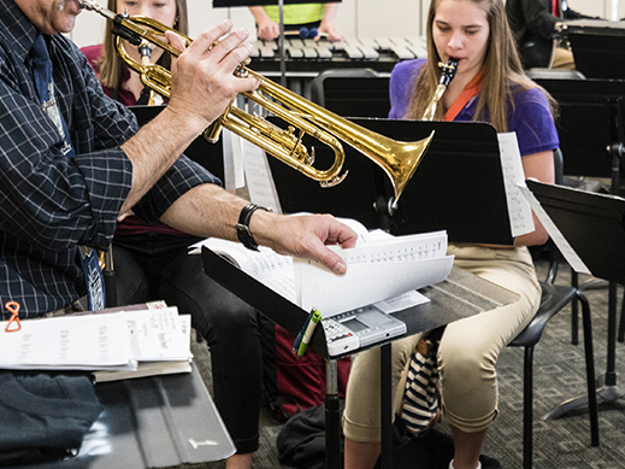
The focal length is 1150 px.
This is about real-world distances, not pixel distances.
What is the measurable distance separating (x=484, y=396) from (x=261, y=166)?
88cm

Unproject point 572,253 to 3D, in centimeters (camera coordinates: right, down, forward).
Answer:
(57, 4, 250)

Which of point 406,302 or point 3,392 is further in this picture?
point 406,302

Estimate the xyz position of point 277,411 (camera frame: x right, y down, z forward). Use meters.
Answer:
(-0.12, 0.60, 3.93)

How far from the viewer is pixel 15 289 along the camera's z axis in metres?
1.93

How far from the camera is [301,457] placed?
11.6 feet

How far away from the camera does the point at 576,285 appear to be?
149 inches

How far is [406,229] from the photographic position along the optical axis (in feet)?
9.91

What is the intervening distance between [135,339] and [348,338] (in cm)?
47

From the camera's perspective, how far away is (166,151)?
76.2 inches

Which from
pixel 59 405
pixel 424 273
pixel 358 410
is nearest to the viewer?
pixel 59 405

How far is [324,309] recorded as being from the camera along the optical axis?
2.07m

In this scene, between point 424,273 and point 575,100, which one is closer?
point 424,273

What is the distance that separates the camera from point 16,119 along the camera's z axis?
1.81 meters

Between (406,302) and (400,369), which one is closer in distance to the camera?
(406,302)

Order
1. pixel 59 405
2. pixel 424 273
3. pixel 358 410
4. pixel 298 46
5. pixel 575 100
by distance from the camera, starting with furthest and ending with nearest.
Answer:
pixel 298 46 → pixel 575 100 → pixel 358 410 → pixel 424 273 → pixel 59 405

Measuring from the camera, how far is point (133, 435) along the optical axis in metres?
1.46

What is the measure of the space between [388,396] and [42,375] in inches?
48.7

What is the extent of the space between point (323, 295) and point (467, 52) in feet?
4.84

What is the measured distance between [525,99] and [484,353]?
771 mm

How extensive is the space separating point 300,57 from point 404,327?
3.94 meters

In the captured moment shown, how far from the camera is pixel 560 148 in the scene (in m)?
3.78

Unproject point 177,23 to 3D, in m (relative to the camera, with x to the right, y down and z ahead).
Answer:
(-0.42, -0.65, 3.57)
